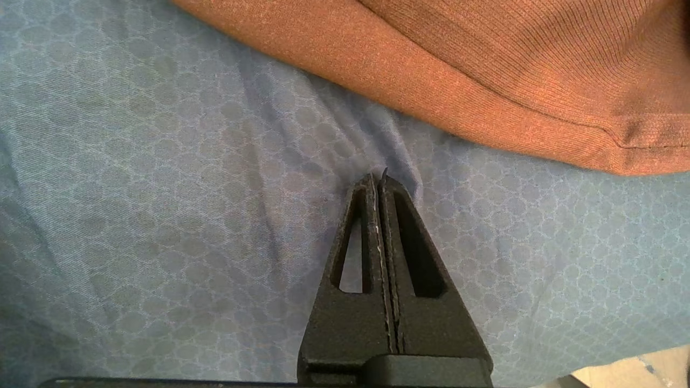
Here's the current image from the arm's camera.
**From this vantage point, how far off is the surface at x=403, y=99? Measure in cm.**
11.6 cm

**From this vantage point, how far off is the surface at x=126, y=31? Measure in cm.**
10.4 cm

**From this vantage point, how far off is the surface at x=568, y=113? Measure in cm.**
12.9 cm

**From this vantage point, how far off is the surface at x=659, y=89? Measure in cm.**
13.6 cm

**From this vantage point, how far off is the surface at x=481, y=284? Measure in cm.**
13.6 cm

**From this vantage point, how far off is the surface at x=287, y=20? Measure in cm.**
10.0 cm

